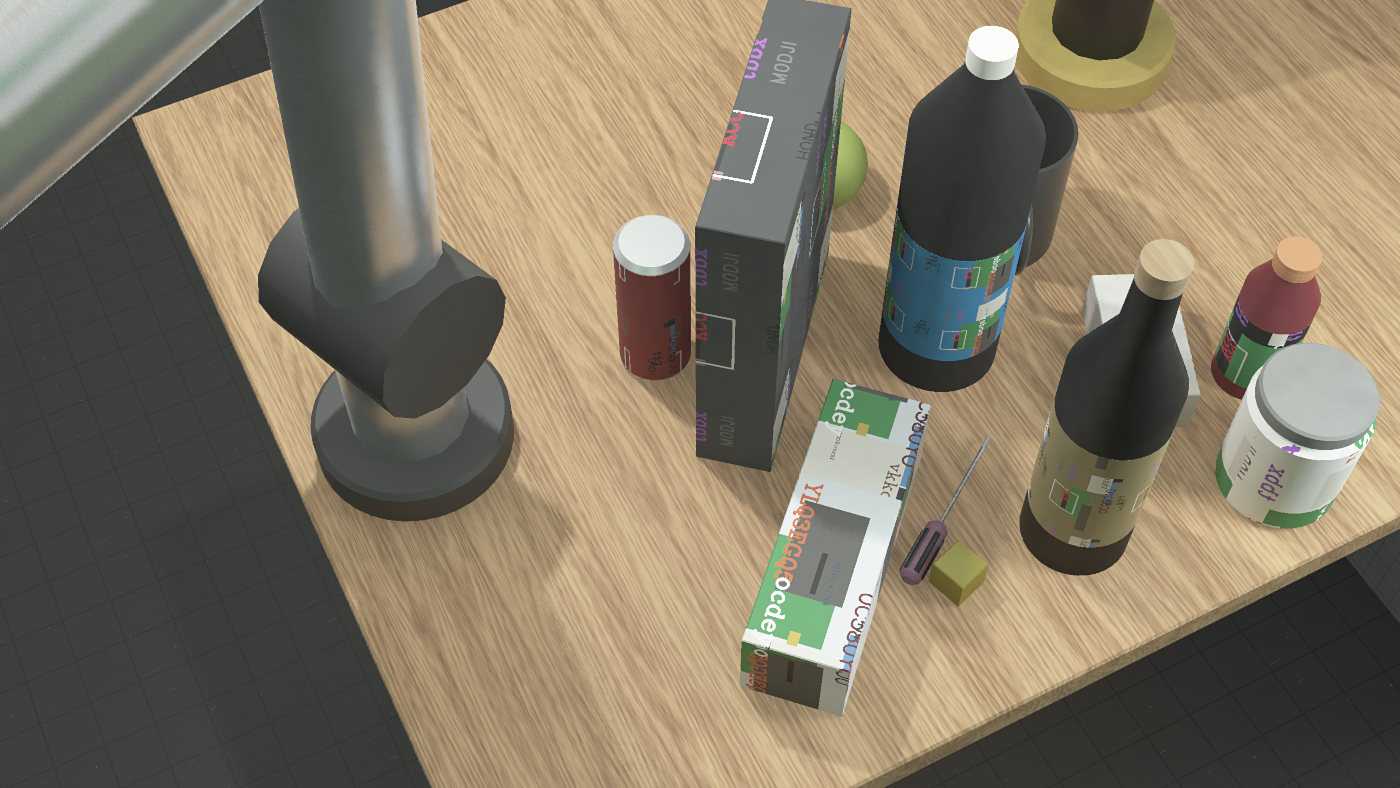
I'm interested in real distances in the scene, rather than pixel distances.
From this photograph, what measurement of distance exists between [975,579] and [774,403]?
18.0 cm

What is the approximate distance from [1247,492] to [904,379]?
0.254 m

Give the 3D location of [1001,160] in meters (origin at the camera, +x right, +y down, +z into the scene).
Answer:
(0.188, -0.145, 1.113)

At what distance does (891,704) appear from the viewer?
117.3 cm

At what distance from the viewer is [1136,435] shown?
1079mm

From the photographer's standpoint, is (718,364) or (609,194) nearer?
(718,364)

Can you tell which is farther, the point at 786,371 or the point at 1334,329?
the point at 1334,329

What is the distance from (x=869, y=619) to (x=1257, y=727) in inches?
37.73

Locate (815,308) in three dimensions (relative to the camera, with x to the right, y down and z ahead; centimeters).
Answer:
(8.8, -6.5, 135.4)

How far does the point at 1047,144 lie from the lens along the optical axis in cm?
135.7

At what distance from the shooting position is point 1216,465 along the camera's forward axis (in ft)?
4.145

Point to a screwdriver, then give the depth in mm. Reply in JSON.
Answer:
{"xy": [932, 537], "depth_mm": 1224}

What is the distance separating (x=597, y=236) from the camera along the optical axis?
139.3 centimetres

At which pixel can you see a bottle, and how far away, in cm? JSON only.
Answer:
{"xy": [1268, 313], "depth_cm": 122.7}

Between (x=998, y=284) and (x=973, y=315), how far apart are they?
3.0 cm

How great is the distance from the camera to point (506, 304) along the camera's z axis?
135.7 cm

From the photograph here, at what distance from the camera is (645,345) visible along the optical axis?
1277 millimetres

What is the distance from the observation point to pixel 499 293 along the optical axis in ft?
3.749
